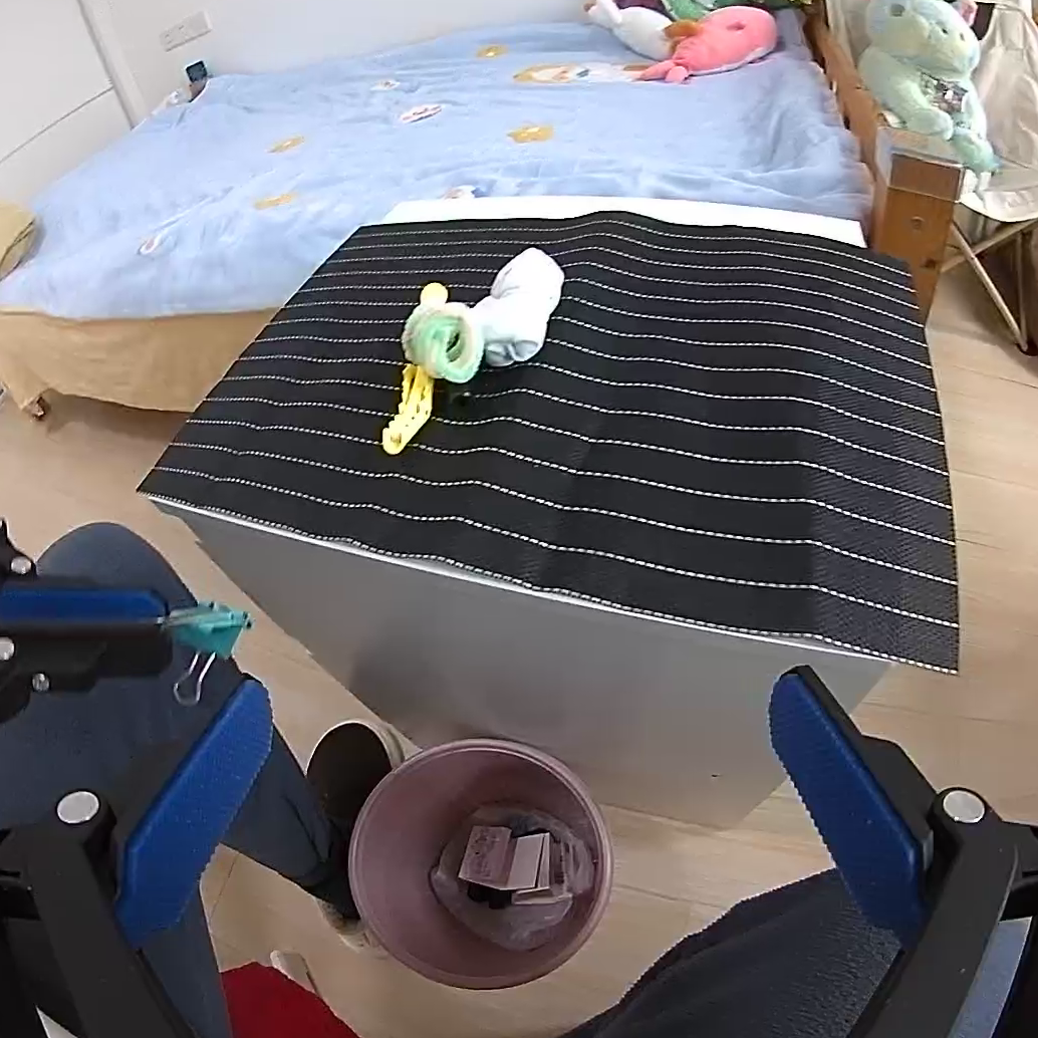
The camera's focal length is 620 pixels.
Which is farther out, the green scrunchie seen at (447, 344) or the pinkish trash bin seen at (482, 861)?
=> It would be the pinkish trash bin.
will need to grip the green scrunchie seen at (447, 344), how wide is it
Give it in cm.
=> Approximately 3.9 cm.
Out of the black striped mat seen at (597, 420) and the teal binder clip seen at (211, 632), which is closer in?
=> The closer one is the teal binder clip.
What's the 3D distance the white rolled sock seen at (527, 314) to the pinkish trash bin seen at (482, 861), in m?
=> I get 0.520 m.
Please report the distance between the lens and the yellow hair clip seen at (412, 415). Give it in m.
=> Somewhere near 0.301 m.
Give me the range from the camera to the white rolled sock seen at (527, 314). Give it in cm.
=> I'd say 30.3 cm.
